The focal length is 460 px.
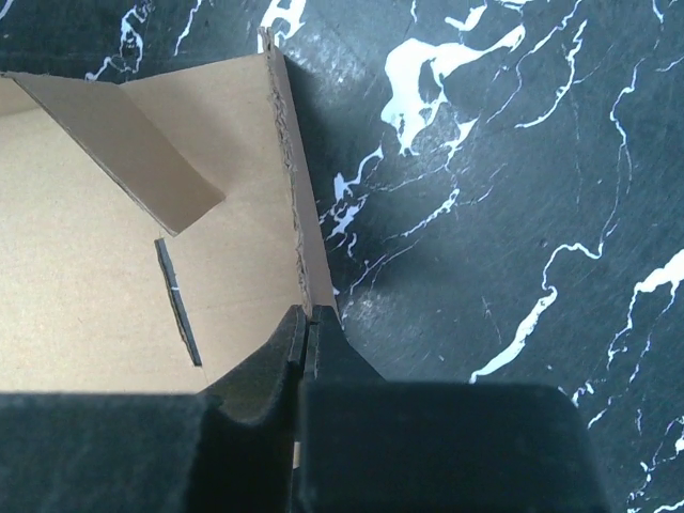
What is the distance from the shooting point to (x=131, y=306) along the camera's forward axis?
197mm

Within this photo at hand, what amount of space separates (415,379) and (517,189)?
0.095 meters

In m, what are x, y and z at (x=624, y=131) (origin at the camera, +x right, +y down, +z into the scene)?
(0.104, -0.046, 0.171)

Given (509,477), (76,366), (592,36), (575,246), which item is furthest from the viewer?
(76,366)

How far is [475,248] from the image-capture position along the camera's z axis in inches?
7.33

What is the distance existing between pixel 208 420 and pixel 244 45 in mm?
161

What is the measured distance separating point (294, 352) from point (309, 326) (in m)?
0.022

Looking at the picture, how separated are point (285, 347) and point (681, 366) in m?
0.185

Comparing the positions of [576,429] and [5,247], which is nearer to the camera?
[576,429]

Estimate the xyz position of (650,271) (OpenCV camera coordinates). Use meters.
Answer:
(0.123, 0.006, 0.186)

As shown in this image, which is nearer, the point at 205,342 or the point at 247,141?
the point at 247,141

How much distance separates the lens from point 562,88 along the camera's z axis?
168mm

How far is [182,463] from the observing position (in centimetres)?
3.1

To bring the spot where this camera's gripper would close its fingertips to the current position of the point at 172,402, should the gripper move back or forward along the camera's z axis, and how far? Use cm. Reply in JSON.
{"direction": "back", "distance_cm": 11.6}

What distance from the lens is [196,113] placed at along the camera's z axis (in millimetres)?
173

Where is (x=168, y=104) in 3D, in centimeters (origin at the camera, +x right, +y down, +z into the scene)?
(-6.5, -5.7, 17.2)

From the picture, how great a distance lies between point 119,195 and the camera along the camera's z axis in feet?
0.602

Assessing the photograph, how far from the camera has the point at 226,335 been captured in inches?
7.83

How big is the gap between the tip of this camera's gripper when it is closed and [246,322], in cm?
5.7

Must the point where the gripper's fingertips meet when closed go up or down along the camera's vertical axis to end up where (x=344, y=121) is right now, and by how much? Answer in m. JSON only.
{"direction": "up", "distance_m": 0.070}

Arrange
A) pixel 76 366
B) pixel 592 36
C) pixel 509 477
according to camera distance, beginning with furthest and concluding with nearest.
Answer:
pixel 76 366 → pixel 592 36 → pixel 509 477

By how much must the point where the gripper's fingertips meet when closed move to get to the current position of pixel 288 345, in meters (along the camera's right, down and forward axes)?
(-0.002, 0.001, -0.044)

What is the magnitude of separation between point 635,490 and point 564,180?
0.154 m

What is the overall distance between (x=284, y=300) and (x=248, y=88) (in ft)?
0.277

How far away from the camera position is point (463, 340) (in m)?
0.198

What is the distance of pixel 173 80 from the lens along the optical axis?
171mm
